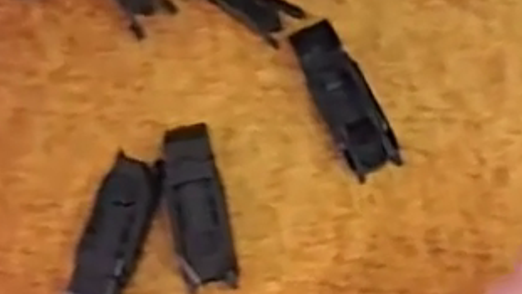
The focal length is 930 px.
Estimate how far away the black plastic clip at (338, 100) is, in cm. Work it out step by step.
Edges: (305, 26), (380, 169)
Actual size ≈ 6.6 cm
Apparent size = √((380 - 305)² + (169 - 26)²) = 161 px
Depth = focal length · actual size / apparent size = 930 · 6.6 / 161 = 38.1 cm
